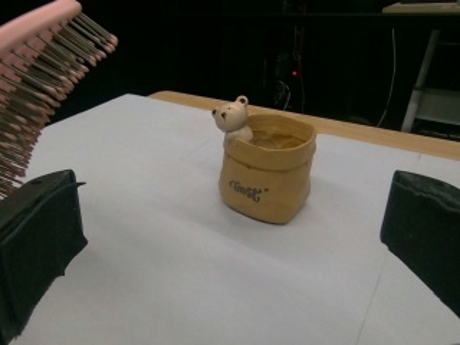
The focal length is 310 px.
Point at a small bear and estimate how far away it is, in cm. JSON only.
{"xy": [229, 114], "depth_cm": 25.0}
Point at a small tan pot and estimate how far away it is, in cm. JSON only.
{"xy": [263, 181], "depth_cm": 25.5}
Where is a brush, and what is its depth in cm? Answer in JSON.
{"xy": [12, 78], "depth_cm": 11.4}
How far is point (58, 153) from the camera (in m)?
0.426
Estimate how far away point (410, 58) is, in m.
1.384
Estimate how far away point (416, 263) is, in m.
0.080
